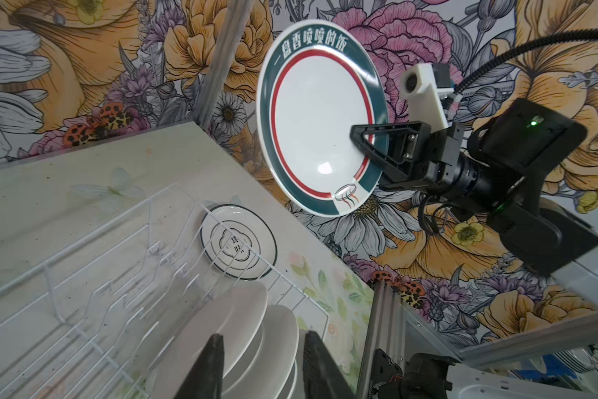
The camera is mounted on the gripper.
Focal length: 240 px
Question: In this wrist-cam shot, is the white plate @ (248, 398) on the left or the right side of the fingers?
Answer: left

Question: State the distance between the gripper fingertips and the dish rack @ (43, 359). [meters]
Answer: about 0.353 meters

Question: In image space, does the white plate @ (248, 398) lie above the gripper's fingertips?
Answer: no

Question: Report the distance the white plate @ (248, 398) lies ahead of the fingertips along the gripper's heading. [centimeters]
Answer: about 7.9 centimeters

